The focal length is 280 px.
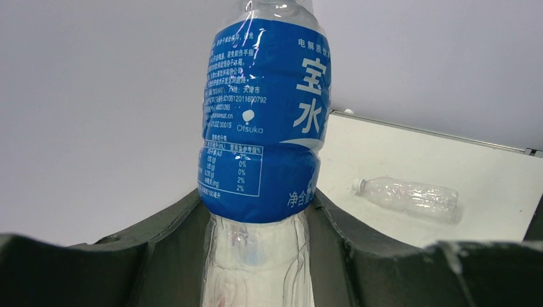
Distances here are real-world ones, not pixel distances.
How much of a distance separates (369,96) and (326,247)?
0.977 m

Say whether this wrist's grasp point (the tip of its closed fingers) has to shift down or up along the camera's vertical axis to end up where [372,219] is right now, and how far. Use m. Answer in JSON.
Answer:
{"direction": "down", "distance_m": 0.121}

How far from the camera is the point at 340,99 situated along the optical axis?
3.541 feet

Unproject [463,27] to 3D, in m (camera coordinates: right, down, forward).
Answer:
(0.473, -0.316, 0.668)

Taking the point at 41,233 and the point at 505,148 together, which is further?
the point at 505,148

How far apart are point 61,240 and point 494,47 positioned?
1.110 meters

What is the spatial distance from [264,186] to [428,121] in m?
0.917

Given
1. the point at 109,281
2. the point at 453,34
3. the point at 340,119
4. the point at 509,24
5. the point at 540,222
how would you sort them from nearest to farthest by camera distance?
the point at 109,281
the point at 540,222
the point at 509,24
the point at 453,34
the point at 340,119

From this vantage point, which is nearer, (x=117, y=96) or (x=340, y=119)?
(x=117, y=96)

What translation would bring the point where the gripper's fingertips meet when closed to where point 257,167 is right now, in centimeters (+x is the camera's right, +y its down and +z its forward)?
(0.1, -1.3, -5.6)

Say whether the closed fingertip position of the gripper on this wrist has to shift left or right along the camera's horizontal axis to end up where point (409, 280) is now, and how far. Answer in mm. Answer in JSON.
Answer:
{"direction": "right", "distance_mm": 28}

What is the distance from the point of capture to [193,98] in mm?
754

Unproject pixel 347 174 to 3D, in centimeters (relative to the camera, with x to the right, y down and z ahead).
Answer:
(20.9, 4.7, 74.9)

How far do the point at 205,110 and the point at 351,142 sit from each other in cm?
80.8

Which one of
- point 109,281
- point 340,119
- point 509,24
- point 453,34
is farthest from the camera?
point 340,119

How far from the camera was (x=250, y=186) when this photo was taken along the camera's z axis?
9.4cm

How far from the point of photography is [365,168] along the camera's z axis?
2.467 ft

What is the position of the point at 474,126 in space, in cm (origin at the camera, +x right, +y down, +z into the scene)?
(57.1, -8.4, 76.6)

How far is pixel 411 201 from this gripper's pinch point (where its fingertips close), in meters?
0.572

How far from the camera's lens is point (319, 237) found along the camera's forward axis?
10.3 cm

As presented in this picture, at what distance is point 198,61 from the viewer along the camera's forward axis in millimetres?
730

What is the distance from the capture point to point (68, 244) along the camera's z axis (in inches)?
25.62

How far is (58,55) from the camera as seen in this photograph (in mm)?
535

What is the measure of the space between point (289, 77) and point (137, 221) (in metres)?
0.781

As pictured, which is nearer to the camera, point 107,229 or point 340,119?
point 107,229

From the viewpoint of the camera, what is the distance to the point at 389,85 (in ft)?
2.928

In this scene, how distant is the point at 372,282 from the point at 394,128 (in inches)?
35.84
